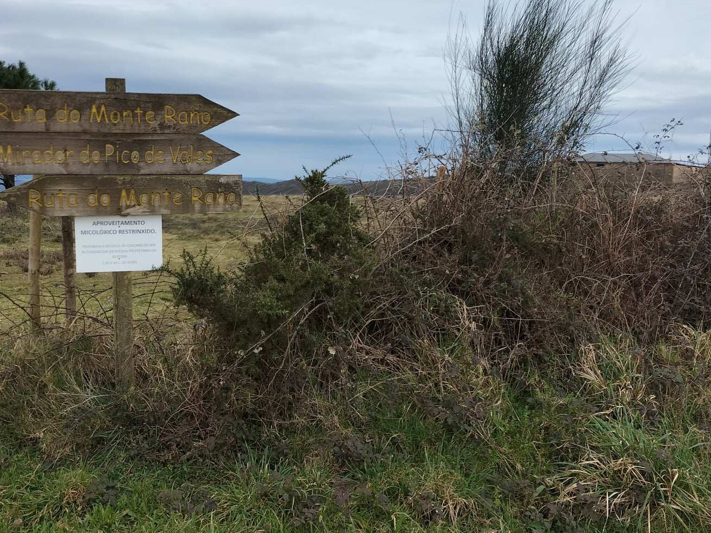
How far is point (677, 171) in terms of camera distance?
733 centimetres

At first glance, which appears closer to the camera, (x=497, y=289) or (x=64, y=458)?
(x=64, y=458)

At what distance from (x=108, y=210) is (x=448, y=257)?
2696mm

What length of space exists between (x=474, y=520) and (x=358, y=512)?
0.65 meters

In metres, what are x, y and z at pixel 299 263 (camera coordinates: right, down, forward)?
(-0.39, -0.02, 4.63)

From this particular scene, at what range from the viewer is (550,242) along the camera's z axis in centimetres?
590

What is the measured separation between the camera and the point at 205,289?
437 centimetres

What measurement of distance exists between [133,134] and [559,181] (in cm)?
422

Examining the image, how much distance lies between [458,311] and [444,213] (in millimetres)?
1025

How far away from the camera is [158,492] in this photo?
378cm

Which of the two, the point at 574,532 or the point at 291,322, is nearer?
the point at 574,532

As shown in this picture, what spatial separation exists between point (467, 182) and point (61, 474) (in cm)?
387

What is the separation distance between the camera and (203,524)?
3.55 m

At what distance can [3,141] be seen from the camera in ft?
14.3

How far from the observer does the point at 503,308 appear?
543cm

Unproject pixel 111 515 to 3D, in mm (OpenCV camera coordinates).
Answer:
(-1300, 1323, 3561)

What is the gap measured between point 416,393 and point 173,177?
229cm

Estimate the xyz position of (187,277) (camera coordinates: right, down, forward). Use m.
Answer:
(-1.10, 0.07, 4.37)

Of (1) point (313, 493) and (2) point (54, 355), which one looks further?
(2) point (54, 355)

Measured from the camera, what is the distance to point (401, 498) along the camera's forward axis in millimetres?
3857

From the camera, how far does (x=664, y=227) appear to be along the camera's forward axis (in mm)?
6463
